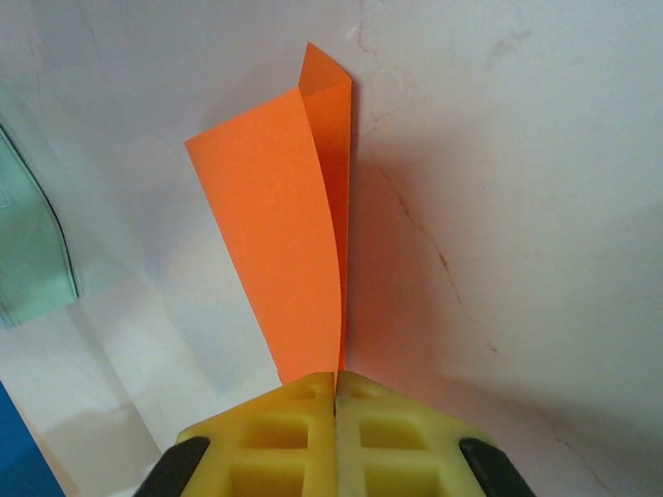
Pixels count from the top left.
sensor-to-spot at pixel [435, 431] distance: 6.6 cm
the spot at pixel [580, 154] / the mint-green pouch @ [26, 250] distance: 53.1 cm
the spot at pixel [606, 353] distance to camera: 7.5 cm
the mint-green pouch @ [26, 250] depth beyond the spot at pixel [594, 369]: 36.4 cm
